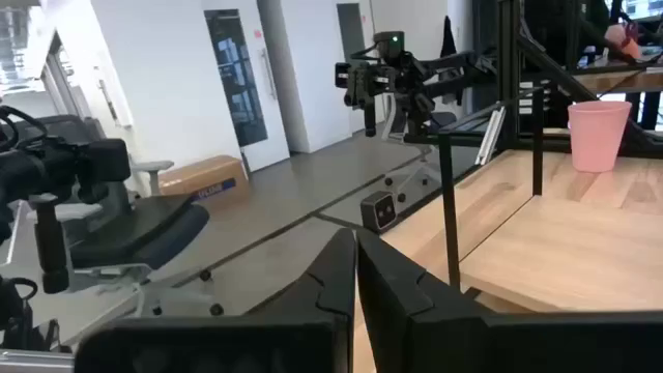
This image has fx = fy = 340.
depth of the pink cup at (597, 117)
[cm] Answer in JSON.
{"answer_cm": 52.8}
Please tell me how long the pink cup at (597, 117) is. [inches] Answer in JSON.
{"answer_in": 4.9}
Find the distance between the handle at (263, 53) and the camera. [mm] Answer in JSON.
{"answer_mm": 3808}
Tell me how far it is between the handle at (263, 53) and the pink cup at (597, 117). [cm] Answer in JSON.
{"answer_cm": 375.2}
